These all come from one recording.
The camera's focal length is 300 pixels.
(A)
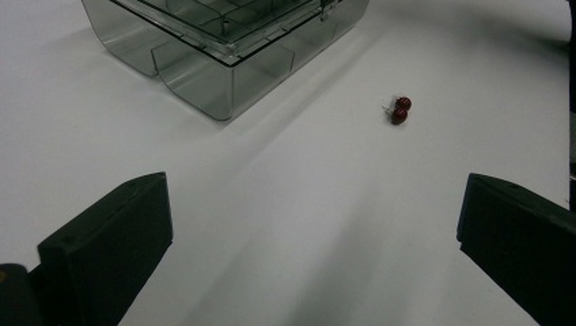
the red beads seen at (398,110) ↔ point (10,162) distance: 22.4 centimetres
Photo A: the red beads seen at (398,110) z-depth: 20.1 centimetres
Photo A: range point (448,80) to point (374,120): 9.9 centimetres
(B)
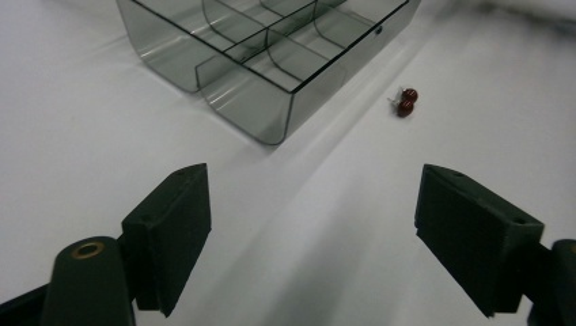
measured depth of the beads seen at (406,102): 19.6 centimetres
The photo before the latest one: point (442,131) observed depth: 21.1 centimetres
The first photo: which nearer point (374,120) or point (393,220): Point (393,220)
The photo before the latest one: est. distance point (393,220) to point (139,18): 17.6 centimetres
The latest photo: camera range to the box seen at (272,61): 21.1 centimetres
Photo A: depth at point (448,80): 25.2 centimetres
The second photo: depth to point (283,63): 21.2 centimetres
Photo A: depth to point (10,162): 14.6 centimetres
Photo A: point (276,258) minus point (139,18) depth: -2.1 centimetres
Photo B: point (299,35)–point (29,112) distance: 18.3 centimetres
